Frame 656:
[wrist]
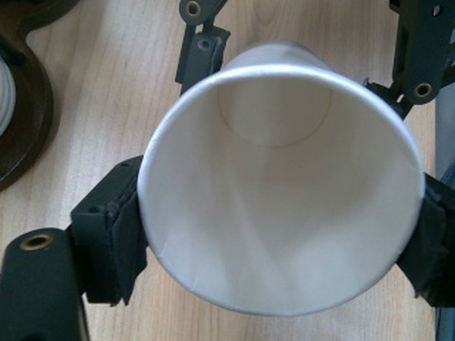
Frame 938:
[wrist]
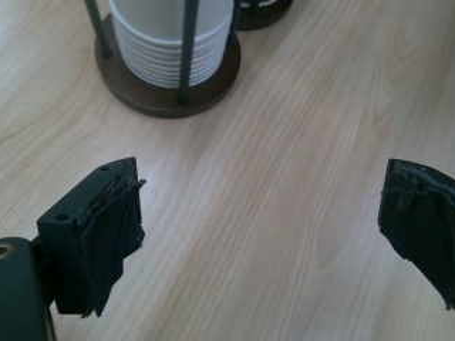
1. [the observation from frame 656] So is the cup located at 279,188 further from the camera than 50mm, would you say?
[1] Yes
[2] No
[1] Yes
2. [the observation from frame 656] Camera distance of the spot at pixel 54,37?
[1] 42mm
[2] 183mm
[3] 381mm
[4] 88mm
[2] 183mm
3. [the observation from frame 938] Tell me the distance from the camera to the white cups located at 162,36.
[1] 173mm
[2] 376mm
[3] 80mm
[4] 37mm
[1] 173mm
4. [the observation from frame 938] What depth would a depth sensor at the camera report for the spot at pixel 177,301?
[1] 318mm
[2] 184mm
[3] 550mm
[2] 184mm
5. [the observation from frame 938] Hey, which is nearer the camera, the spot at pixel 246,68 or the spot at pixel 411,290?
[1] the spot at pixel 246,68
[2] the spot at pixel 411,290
[2] the spot at pixel 411,290
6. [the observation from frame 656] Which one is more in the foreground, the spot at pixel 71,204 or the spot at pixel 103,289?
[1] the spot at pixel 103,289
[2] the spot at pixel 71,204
[1] the spot at pixel 103,289
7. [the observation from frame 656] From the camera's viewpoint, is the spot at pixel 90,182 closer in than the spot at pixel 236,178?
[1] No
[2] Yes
[1] No
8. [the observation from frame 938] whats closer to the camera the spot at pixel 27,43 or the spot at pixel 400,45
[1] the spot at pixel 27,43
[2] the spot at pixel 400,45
[1] the spot at pixel 27,43
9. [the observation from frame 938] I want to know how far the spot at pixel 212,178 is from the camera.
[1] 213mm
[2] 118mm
[1] 213mm
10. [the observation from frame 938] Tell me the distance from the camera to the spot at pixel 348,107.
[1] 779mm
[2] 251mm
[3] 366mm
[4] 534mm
[2] 251mm
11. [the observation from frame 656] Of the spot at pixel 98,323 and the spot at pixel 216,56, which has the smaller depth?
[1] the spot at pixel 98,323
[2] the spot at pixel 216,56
[2] the spot at pixel 216,56
